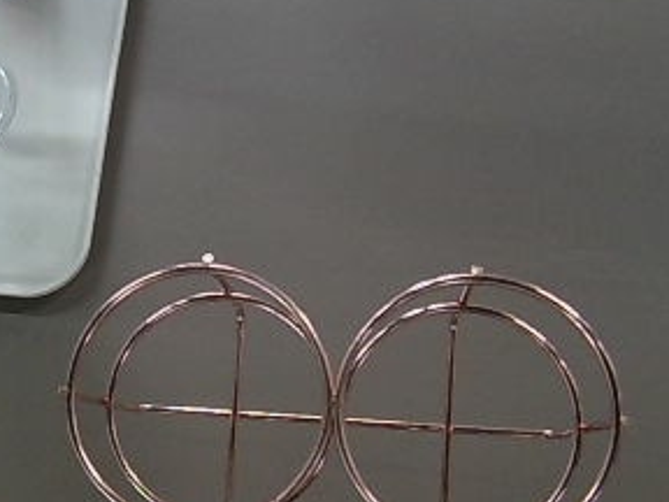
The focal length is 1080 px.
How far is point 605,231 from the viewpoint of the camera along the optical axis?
581 millimetres

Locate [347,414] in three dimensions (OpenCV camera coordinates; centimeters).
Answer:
(0.7, 8.4, 55.2)

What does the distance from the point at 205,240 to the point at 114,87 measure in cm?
10.9

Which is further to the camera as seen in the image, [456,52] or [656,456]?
[456,52]

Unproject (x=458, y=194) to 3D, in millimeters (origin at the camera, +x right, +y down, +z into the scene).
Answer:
(65, -29, 590)

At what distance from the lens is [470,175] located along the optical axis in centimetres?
59.4

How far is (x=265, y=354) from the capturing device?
56.4 centimetres

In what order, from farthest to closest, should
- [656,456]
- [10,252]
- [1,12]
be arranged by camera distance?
[1,12] → [10,252] → [656,456]

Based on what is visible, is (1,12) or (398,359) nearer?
(398,359)

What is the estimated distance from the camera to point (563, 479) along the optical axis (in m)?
0.536

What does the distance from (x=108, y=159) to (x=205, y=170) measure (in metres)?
0.057

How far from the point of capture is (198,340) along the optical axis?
567 millimetres

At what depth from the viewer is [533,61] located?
614mm

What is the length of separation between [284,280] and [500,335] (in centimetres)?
11.5

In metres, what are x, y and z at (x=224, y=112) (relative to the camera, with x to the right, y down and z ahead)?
(-0.062, -0.077, 0.611)

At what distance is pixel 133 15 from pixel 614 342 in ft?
1.062

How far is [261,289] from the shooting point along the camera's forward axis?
0.567 m

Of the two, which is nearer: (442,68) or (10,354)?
(10,354)

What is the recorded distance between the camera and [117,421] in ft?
1.818

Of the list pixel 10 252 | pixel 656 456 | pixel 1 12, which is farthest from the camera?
pixel 1 12

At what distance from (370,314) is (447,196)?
0.251 feet

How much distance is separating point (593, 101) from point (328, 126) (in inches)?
5.51

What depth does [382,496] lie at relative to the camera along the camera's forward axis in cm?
53.8
